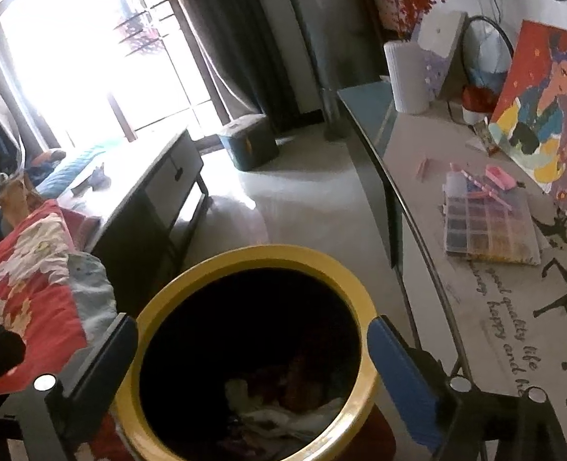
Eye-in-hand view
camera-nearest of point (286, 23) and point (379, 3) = point (379, 3)
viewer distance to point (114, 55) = 1.85 m
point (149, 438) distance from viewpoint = 0.21 m
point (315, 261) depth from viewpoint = 0.33 m
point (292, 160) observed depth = 1.67 m
